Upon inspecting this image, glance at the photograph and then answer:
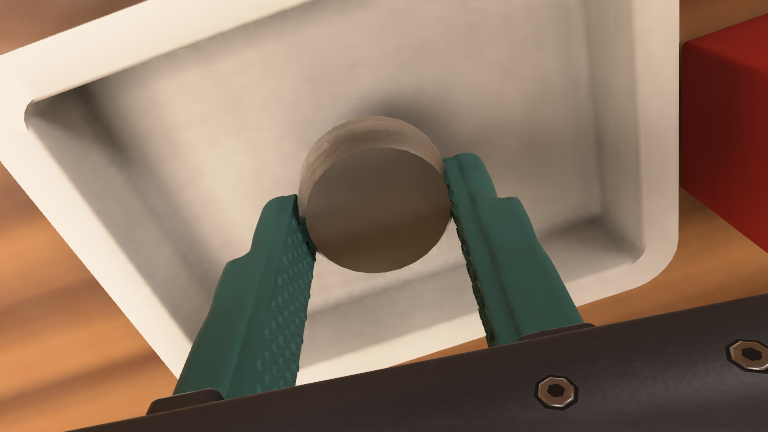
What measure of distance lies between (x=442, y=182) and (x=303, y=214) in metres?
0.038

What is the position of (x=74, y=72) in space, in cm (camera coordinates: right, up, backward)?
(-7.3, 3.4, -12.2)

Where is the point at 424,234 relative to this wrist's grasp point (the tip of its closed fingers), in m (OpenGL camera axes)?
(0.014, -0.009, 0.006)

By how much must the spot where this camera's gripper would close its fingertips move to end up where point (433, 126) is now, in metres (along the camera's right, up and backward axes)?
(0.019, 0.027, -0.022)

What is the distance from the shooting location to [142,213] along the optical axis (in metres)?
0.167

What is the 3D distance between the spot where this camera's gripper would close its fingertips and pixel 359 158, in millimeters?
24

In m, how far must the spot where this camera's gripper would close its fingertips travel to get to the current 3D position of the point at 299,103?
0.042

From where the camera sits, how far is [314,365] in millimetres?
183

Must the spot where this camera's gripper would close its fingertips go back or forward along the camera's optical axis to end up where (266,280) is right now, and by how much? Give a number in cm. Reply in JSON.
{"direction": "back", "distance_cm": 3.8}

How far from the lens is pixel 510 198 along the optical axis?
0.385 ft

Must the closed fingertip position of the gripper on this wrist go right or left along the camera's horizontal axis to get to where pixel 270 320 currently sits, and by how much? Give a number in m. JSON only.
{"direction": "left", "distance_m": 0.021}

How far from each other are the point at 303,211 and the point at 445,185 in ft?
0.127

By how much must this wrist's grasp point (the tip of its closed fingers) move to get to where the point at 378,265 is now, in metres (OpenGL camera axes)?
(0.000, -0.018, 0.003)

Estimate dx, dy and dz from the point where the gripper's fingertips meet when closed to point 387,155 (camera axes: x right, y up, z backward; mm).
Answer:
(3, 12, 21)

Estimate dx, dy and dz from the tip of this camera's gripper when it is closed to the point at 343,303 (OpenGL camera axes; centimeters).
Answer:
(-1.4, -3.8, -5.2)

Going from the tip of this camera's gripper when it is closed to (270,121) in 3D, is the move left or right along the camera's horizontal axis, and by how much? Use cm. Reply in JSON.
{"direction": "left", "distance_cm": 3.4}

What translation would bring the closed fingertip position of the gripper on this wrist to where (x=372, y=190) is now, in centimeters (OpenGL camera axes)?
(-0.1, 0.3, 1.6)

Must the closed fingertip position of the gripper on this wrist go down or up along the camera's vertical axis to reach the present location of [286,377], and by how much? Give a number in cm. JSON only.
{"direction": "down", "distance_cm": 3.7}

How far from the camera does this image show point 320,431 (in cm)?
6.0

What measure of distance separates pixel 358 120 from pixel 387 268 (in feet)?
0.142
